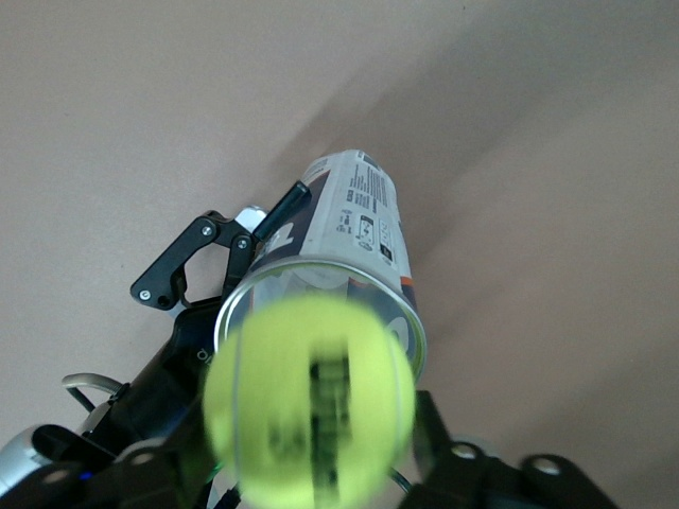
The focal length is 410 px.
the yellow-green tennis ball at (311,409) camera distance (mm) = 109
